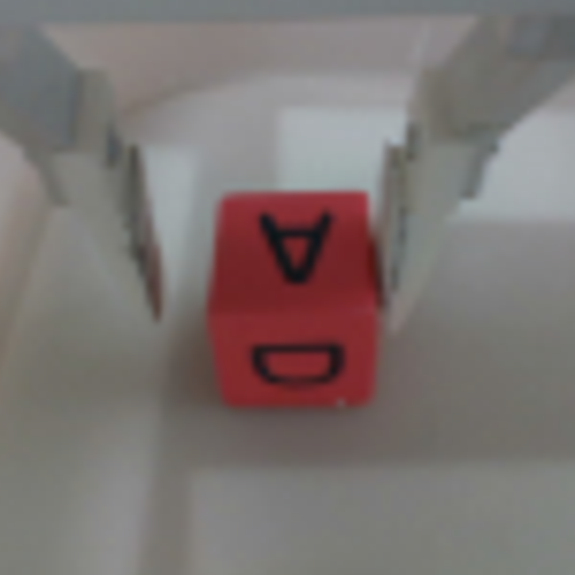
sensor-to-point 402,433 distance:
18 centimetres
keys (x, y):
can't see any keys
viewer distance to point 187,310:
21 centimetres
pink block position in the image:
302,302
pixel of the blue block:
blue block not visible
